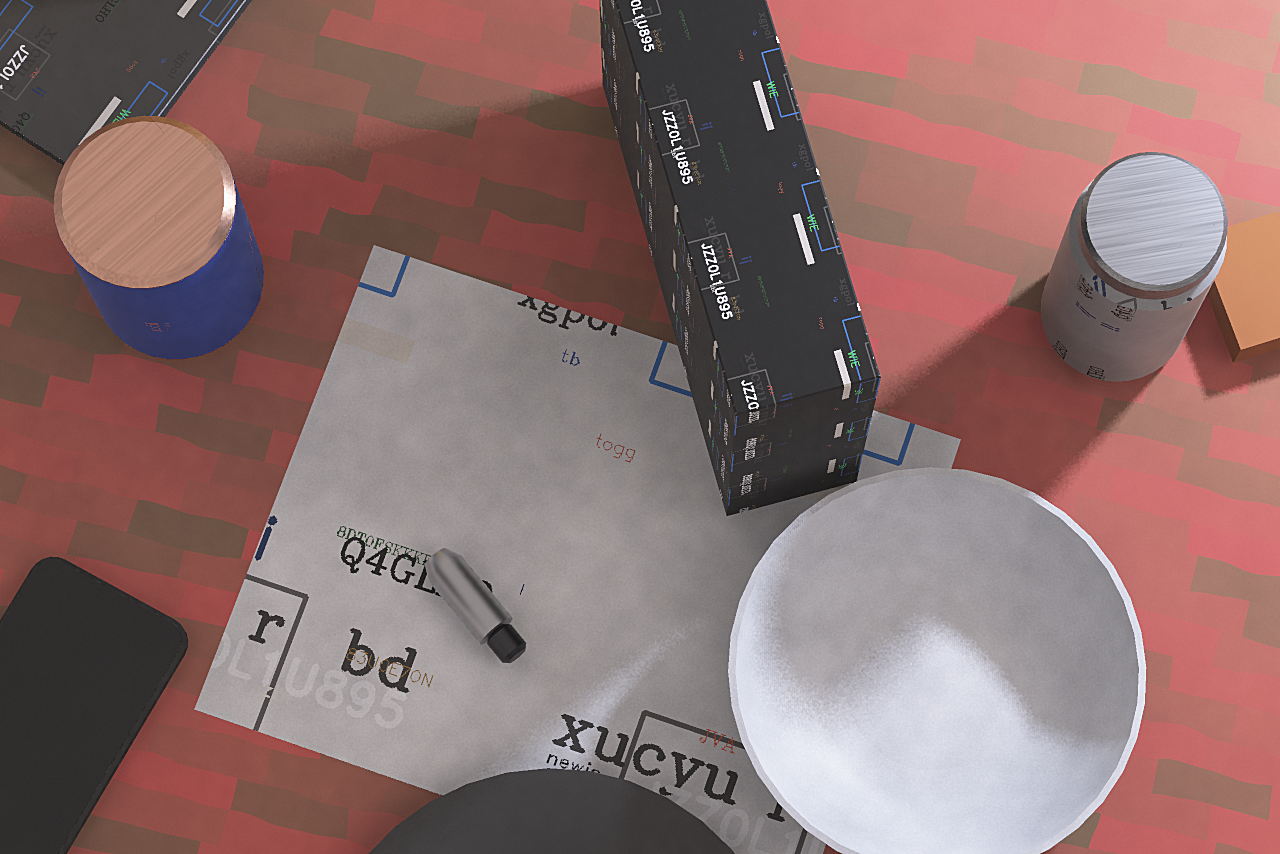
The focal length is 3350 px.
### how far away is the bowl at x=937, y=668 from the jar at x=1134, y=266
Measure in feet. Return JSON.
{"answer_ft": 0.7}

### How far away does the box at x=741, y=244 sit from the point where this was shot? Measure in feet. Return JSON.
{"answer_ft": 4.3}

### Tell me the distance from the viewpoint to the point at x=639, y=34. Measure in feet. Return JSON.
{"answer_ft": 4.3}

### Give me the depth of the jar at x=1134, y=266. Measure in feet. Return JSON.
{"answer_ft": 4.4}

